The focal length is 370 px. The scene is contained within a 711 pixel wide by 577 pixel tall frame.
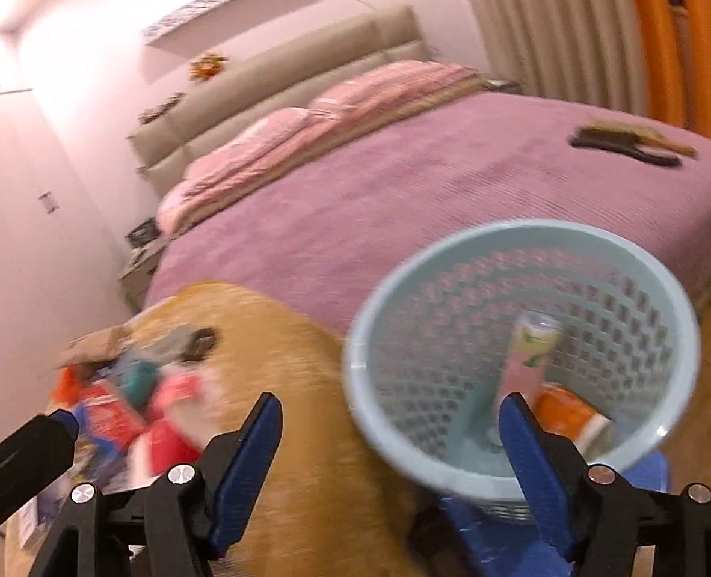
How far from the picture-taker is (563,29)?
1.385 metres

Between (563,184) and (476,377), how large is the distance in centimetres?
52.1

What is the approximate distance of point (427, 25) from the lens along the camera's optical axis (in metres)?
2.095

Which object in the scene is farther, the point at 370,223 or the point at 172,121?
the point at 172,121

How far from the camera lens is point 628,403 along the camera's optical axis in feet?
0.915

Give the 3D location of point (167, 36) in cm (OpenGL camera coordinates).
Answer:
(-124.0, 160.5, -172.2)

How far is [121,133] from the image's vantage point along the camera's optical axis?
194.2cm

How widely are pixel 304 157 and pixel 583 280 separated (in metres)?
1.476

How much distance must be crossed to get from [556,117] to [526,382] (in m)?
1.097

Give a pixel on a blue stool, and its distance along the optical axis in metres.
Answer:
[509, 550], 0.322 metres

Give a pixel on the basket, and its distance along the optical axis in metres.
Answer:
[521, 229], 0.341 metres

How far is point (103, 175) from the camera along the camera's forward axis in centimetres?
203.3

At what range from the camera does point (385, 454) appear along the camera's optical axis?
0.218 meters

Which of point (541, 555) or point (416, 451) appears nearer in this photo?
point (416, 451)

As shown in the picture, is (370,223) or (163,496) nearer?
(163,496)

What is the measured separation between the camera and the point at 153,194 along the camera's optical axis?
2208mm

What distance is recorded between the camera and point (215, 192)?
5.133 ft

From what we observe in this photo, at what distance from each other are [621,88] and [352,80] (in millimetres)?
1383

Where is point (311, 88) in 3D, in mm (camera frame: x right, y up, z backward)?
(-287, 1192, -1968)
